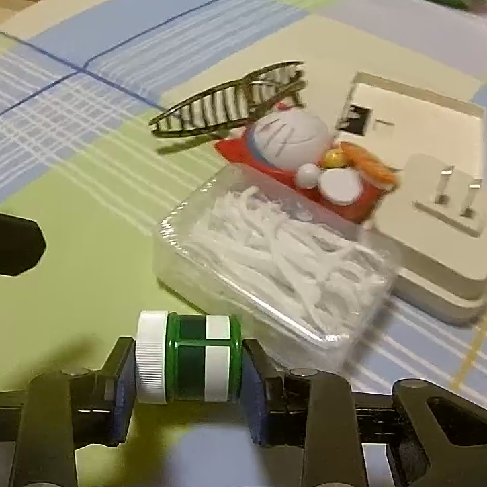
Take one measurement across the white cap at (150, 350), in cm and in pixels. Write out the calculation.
Physical size: about 2.6 cm
Edges: (149, 403), (152, 310)
Apparent size = sqrt((152 - 149)^2 + (403 - 310)^2) = 93 px
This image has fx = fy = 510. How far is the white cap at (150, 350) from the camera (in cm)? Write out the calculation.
Depth = focal length * physical size / apparent size = 510 * 2.6 / 93 = 14.3 cm
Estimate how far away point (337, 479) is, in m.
0.061
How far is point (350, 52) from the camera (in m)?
0.327
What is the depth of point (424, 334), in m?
0.184
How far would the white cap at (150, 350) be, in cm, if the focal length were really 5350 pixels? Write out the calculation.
Depth = focal length * physical size / apparent size = 5350 * 2.6 / 93 = 149.6 cm
